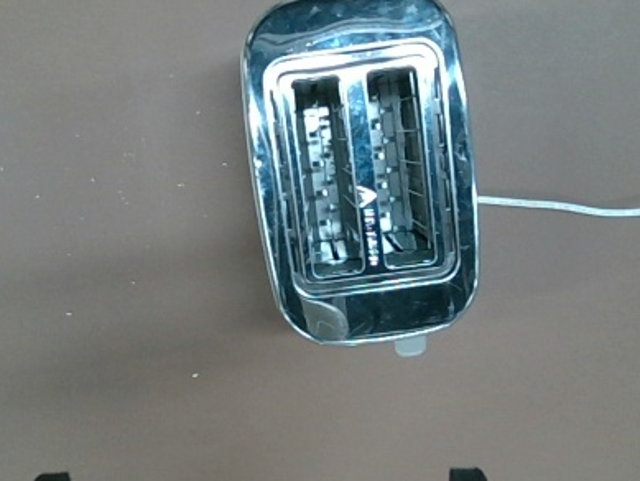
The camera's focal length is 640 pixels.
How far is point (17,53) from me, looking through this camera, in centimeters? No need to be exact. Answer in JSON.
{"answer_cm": 60}

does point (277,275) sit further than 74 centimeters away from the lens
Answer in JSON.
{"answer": false}

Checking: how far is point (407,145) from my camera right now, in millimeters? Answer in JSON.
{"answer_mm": 457}

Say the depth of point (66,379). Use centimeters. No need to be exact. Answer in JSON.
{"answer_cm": 65}

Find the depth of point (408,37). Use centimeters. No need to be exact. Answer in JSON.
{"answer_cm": 43}

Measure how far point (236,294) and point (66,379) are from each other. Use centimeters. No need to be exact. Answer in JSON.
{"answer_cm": 20}

